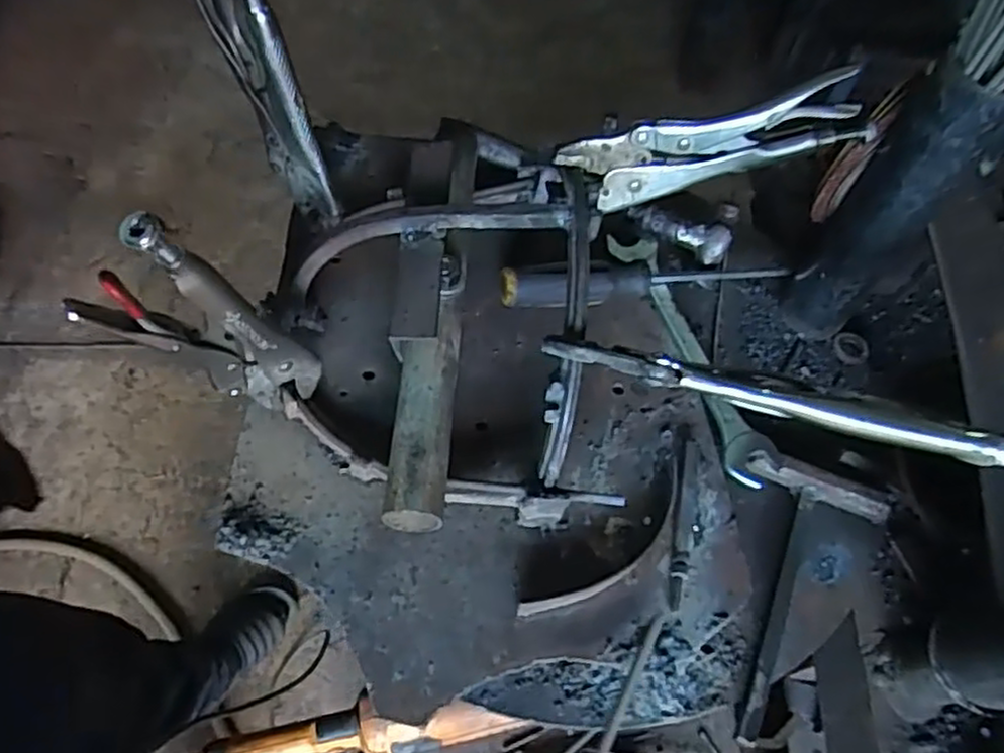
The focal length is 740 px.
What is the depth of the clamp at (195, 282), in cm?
34.3
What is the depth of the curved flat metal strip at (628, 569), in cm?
42.3
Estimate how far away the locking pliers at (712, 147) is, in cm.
41.9
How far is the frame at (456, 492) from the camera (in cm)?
41.5
